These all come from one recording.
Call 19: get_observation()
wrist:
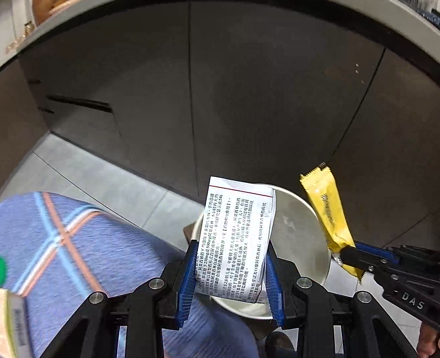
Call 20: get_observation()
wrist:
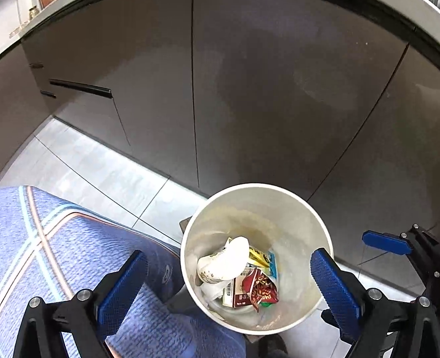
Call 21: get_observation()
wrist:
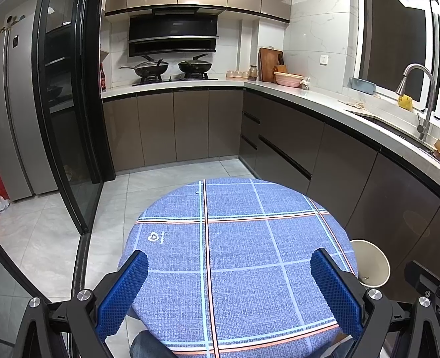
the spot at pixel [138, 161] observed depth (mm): 1803
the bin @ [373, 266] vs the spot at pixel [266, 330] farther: bin @ [373, 266]
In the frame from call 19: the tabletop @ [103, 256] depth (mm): 141
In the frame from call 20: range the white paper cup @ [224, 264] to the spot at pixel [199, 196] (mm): 547
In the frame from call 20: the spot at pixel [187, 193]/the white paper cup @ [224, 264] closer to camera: white paper cup @ [224, 264]
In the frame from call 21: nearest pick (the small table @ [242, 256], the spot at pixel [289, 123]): small table @ [242, 256]
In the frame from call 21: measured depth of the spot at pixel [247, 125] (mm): 1781
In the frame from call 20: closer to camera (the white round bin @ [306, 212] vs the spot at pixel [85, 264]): spot at pixel [85, 264]
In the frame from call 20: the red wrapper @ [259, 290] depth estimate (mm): 302
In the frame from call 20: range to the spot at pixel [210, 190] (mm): 720
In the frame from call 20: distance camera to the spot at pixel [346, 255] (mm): 582
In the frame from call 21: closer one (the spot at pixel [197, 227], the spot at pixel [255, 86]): spot at pixel [197, 227]
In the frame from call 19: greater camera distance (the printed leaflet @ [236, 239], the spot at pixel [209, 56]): spot at pixel [209, 56]
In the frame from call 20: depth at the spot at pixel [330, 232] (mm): 541
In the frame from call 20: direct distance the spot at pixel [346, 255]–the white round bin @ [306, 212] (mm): 500
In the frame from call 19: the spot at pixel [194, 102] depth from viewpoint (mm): 449
